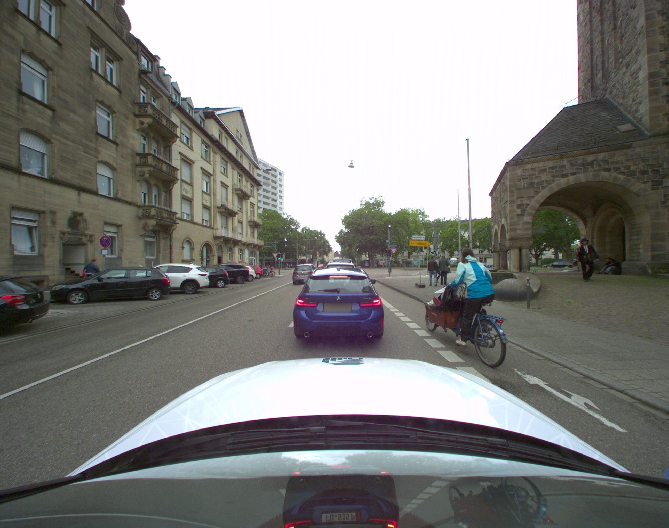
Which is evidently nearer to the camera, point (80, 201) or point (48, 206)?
point (48, 206)

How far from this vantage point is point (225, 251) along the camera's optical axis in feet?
103

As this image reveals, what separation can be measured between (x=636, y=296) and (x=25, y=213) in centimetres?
2424

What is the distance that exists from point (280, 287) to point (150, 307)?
313 inches

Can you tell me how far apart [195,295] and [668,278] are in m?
22.0

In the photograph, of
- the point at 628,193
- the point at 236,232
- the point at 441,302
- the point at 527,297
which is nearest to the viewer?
the point at 441,302

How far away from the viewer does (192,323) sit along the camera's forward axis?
6.87 m

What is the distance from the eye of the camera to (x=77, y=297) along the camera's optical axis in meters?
9.93

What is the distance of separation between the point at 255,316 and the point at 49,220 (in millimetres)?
13314

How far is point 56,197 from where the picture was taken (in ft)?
41.5

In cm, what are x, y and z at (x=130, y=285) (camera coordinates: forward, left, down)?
(1092, 909, 98)

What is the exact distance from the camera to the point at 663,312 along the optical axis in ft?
19.7

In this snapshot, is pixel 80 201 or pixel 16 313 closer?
pixel 16 313

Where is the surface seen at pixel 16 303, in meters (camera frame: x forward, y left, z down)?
(5.81, 7.50, 0.93)

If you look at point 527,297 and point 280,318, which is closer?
point 280,318

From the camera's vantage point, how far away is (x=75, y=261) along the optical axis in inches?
568

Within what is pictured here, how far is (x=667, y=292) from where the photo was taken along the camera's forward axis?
8.18 m

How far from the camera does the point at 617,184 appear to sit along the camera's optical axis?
12.1 m

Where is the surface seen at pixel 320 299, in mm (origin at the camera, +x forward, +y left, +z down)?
(4438, 332, 658)

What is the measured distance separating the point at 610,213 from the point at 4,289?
25.9 m

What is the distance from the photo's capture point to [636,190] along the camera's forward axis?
11.7 metres

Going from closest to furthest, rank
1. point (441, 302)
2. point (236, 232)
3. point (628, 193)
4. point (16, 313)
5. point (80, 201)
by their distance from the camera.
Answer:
point (441, 302) → point (16, 313) → point (628, 193) → point (80, 201) → point (236, 232)

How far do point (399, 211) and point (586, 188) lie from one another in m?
57.1
